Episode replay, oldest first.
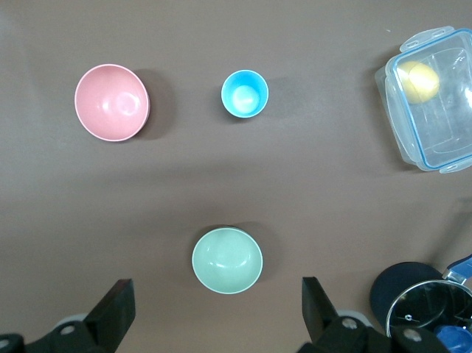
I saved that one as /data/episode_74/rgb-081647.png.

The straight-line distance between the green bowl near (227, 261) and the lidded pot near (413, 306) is 35.5cm.
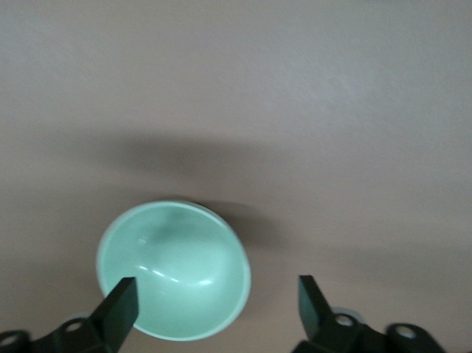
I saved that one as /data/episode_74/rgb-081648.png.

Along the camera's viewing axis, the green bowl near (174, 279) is 29.7cm out.
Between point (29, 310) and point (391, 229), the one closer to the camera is point (391, 229).
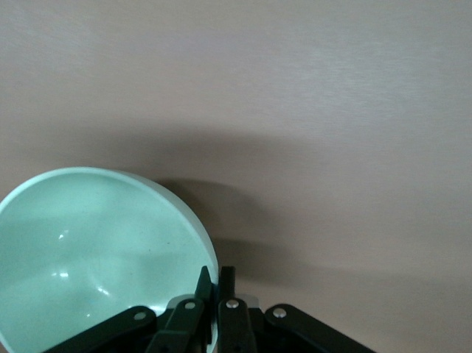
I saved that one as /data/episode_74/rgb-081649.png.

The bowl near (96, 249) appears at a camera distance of 19.4cm.
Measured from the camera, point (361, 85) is 16.7cm away.
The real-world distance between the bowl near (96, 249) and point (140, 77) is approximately 12.0cm.
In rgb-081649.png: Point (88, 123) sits 19.0cm from the camera.
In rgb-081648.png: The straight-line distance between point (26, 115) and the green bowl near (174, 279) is 22.2cm.
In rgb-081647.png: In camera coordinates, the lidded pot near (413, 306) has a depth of 51.1cm.
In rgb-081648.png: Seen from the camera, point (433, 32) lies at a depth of 24.3cm.
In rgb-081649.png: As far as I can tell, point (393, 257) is 18.6cm from the camera.
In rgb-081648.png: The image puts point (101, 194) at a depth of 29.3cm.
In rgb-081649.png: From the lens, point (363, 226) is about 18.4cm away.
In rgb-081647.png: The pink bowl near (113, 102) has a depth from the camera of 54.1cm.
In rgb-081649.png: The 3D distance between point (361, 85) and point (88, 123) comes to 17.6cm.
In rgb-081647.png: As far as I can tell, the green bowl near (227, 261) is 59.0cm from the camera.
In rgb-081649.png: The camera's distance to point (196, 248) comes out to 18.3cm.
